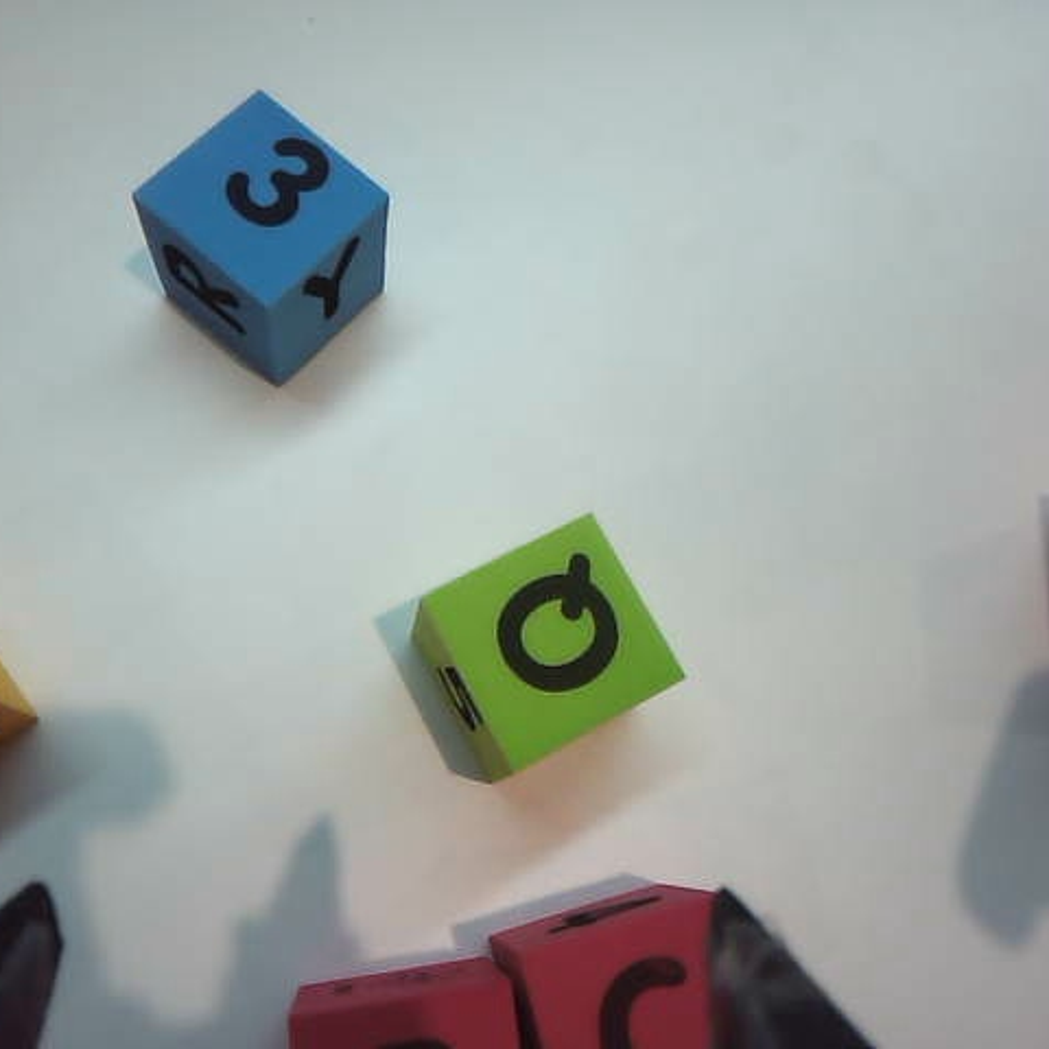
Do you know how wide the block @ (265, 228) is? 68mm.
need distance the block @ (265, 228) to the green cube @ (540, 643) 137mm.
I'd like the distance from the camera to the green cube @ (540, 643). 250mm.
